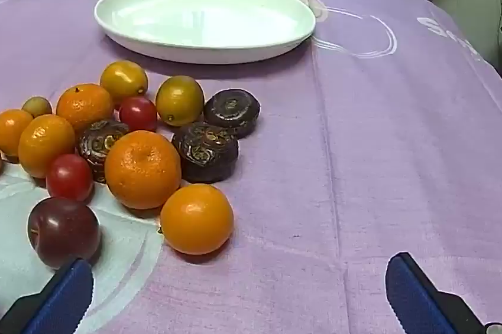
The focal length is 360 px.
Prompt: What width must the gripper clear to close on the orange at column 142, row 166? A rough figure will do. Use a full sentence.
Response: The breadth of the orange at column 142, row 166 is about 4 centimeters.

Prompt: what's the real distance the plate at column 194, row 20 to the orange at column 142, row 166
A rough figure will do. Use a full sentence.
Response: The orange at column 142, row 166 lies at a distance from the plate at column 194, row 20 of about 29 centimeters.

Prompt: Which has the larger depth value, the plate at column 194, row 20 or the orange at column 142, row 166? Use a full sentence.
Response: Of the pair the plate at column 194, row 20 and the orange at column 142, row 166, the one farther out is the plate.

